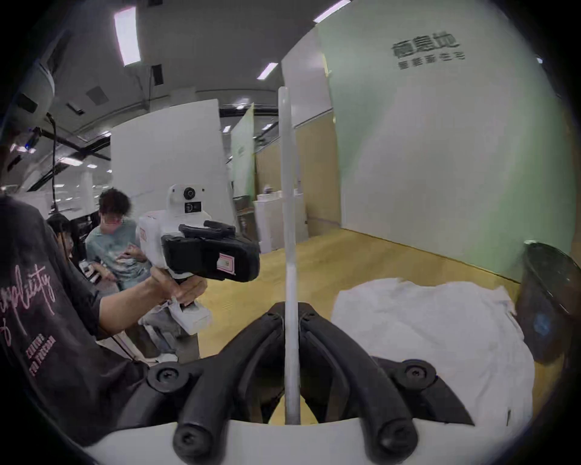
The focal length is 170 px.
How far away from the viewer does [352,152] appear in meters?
0.74

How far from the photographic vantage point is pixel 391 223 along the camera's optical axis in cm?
65.9

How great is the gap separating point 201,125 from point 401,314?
6.267ft

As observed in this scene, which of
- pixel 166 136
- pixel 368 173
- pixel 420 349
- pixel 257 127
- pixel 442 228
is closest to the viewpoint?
pixel 420 349

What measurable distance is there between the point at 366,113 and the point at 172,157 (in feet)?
5.19

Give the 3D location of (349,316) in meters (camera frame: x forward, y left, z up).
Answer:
(0.340, -0.131, -0.186)

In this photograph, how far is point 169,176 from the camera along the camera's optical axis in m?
1.28

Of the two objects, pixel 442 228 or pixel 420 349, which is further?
pixel 442 228

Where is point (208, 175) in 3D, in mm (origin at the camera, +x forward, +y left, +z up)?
(1447, 776, 539)

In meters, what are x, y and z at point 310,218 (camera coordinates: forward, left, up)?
(1.207, -0.137, 0.103)

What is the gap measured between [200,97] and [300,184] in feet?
20.13

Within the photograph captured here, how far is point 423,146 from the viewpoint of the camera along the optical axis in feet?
1.47

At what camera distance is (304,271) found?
57.2 centimetres

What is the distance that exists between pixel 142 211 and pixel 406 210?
1.94 metres

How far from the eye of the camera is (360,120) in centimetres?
64.2

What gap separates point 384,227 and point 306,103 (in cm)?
90.1

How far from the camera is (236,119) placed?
16.409 ft

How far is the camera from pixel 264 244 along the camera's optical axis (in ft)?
3.70

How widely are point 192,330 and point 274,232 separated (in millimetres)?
842

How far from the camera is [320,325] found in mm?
78

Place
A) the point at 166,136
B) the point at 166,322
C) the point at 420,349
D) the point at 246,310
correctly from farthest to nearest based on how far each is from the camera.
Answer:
the point at 166,136 → the point at 166,322 → the point at 246,310 → the point at 420,349

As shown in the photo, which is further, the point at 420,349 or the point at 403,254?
the point at 403,254

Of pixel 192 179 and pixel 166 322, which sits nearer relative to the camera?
pixel 166 322
